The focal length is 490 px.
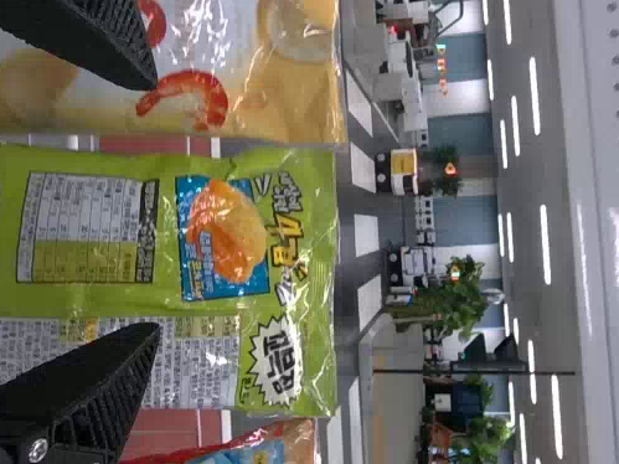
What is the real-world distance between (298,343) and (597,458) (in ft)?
0.594

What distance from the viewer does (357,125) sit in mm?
6041

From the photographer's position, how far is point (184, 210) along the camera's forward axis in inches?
10.66

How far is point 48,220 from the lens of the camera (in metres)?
0.259

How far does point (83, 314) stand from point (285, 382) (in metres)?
0.114

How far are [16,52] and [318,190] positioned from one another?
0.581 ft

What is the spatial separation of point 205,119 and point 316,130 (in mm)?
67

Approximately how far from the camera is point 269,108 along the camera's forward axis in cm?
29.8

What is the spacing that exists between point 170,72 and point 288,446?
0.221 meters

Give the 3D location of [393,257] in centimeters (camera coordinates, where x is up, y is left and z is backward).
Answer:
(-36.2, -121.7, -698.2)

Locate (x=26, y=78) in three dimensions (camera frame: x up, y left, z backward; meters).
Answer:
(0.081, 0.149, -0.265)

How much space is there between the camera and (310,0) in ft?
0.922

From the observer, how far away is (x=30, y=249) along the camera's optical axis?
0.845 feet

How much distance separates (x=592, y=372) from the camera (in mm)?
267

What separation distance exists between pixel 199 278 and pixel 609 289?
0.229 metres

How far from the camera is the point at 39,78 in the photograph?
26.5cm

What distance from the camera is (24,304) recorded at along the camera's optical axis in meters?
0.257

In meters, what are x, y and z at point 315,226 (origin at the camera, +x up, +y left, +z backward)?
(0.004, -0.004, -0.301)
